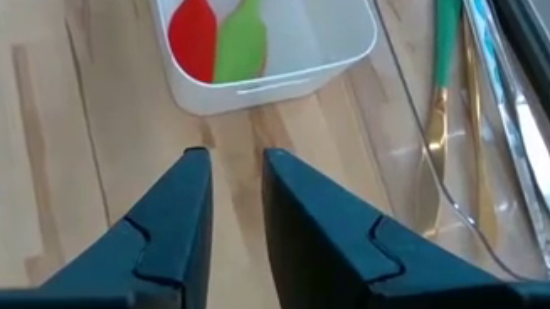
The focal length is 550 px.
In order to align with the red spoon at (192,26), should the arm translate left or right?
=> Left.
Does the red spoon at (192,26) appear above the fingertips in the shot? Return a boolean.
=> True.
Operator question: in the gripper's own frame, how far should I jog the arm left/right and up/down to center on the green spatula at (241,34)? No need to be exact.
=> Right: 2 cm, then down: 5 cm.
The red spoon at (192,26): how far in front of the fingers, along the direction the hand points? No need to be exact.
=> 30 cm.
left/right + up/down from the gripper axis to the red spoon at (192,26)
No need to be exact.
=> Left: 1 cm, then down: 5 cm.
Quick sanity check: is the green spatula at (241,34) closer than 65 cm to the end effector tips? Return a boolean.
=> True
